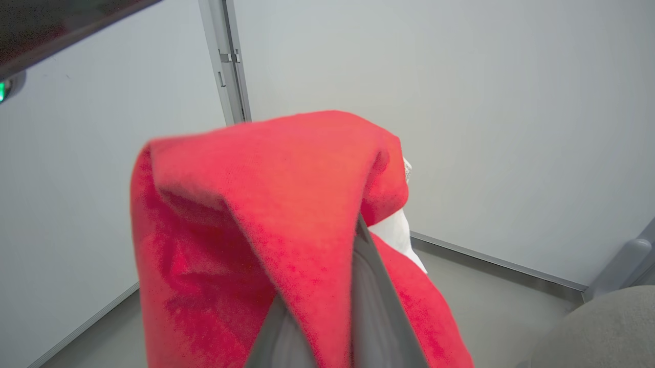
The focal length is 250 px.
camera depth of pixel (x=571, y=44) - 0.369 m
distant one of pixel (x=299, y=15), pixel (x=578, y=146) - Pixel (x=299, y=15)
pixel (x=68, y=315) distance from lens - 0.436 m
